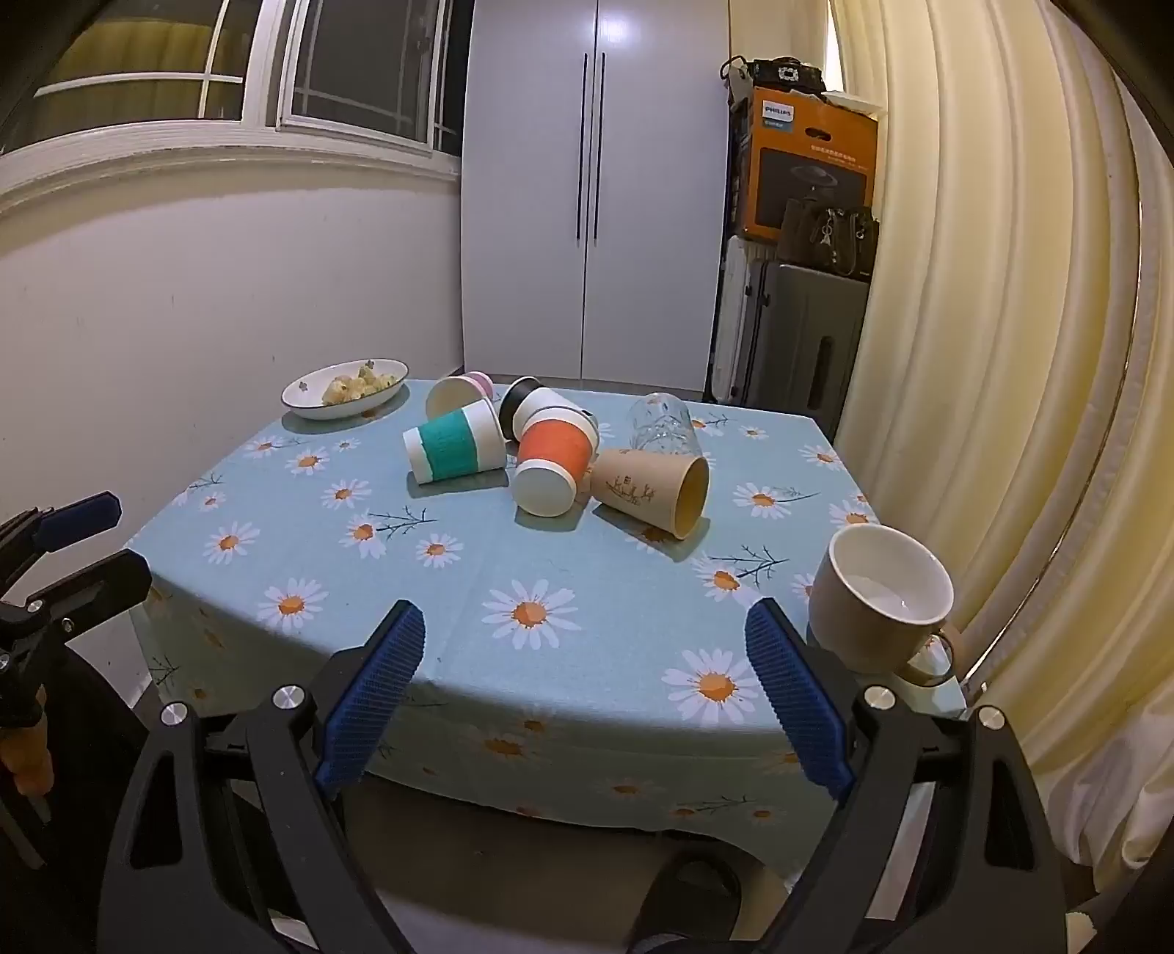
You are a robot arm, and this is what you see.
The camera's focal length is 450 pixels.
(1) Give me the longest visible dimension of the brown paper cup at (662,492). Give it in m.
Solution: 0.100 m
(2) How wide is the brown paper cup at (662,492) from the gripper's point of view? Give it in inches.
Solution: 2.2 in
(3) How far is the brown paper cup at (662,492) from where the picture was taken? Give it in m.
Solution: 0.346 m
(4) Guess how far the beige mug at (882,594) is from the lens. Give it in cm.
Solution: 27.2 cm
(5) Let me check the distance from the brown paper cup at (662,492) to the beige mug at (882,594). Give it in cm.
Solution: 19.1 cm
